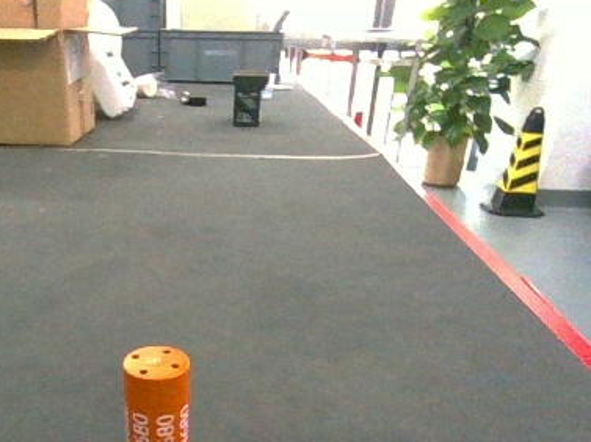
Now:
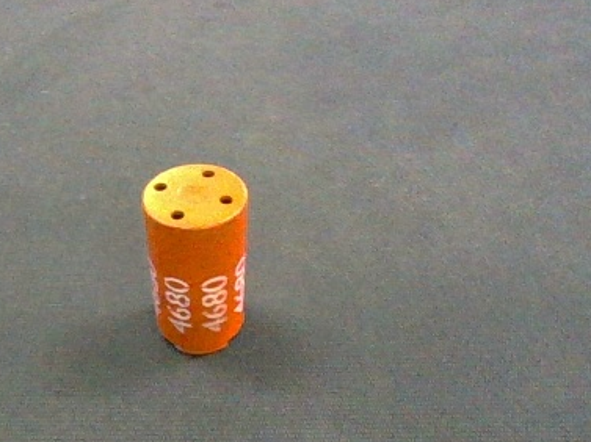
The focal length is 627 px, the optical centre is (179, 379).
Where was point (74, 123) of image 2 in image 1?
[86, 327]
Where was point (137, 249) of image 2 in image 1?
[119, 409]
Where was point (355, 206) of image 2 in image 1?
[278, 392]
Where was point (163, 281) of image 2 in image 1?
[132, 416]
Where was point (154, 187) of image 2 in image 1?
[131, 356]
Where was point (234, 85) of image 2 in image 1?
[204, 312]
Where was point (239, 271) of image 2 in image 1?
[183, 414]
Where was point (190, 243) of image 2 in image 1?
[150, 389]
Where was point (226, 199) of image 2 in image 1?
[175, 365]
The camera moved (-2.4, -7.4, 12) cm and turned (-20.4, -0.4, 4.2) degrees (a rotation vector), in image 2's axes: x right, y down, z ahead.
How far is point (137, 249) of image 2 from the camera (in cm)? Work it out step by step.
In image 1: (119, 409)
Lens distortion: small
With the camera's turn undone = (119, 409) rotated by (20.4, 0.4, -4.2) degrees = (115, 184)
Shift in y = 184 - 249 = -65 px
Pixels from centre = 184 - 379 = -195 px
Depth = (focal length * move down - pixels from centre * move ahead) / shift = (627 * (-7.4) - (-195) * 12) / (-65) = (-4639.8 - (-2340)) / (-65) = -2299.8 / (-65) = 35.4 cm
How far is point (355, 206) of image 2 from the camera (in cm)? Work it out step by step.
In image 1: (278, 392)
Lens distortion: small
With the camera's turn undone = (278, 392) rotated by (20.4, 0.4, -4.2) degrees = (281, 152)
Shift in x = 281 - 355 = -74 px
Pixels from centre = 281 - 179 = 102 px
Depth = (focal length * move right - pixels from centre * move ahead) / shift = (627 * (-2.4) - 102 * 12) / (-74) = (-1504.8 - 1224) / (-74) = -2728.8 / (-74) = 36.9 cm
